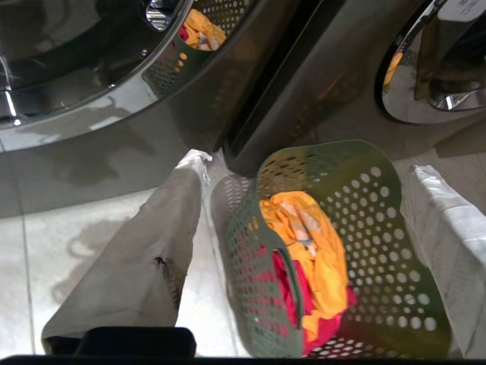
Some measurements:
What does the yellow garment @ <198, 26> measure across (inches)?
1.2 in
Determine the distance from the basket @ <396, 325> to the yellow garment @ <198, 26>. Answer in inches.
21.8 in
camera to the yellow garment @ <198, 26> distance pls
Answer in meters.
0.296 m
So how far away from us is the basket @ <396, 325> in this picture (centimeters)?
57.4 cm
